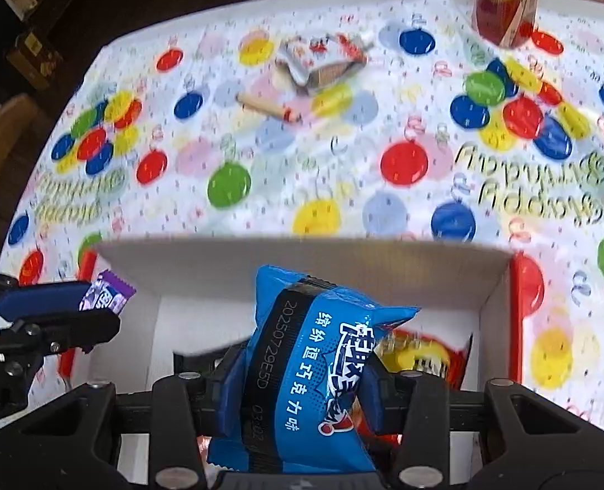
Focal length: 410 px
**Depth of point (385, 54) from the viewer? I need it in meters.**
0.43

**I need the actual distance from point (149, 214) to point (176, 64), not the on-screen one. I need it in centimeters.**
23

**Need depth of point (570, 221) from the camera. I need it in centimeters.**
31

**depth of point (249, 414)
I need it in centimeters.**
12

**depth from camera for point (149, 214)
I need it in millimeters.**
403

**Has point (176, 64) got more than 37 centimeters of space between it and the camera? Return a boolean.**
True

